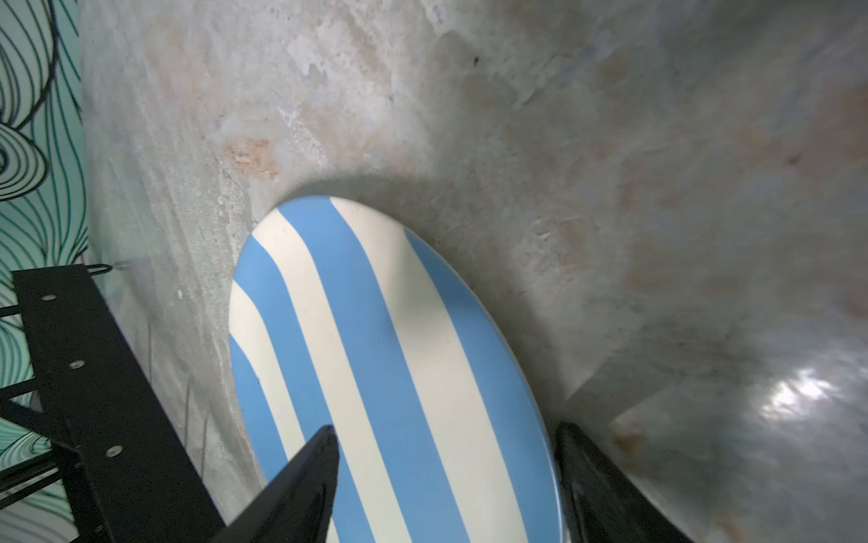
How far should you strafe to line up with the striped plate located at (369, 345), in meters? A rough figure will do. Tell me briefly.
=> 0.03m to the left, roughly.
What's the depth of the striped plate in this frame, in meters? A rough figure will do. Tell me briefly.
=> The depth is 0.13m.
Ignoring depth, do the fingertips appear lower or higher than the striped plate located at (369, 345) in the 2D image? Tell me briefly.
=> In the 2D image, the fingertips appear lower than the striped plate located at (369, 345).
